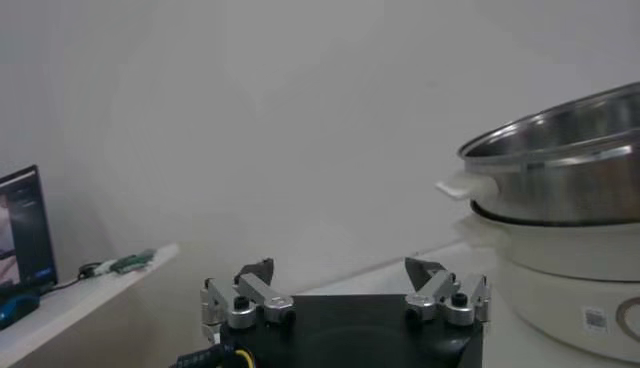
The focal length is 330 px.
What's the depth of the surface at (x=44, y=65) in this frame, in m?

Estimated at 0.722 metres.

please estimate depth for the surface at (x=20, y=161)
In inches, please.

Roughly 30.1 inches from the viewpoint.

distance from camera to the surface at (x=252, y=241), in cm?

I'd say 74.8 centimetres.

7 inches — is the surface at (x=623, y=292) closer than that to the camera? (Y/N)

N

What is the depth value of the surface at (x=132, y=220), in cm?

That's 76.6 centimetres.

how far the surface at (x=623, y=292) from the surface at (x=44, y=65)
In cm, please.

Around 104.0 centimetres.

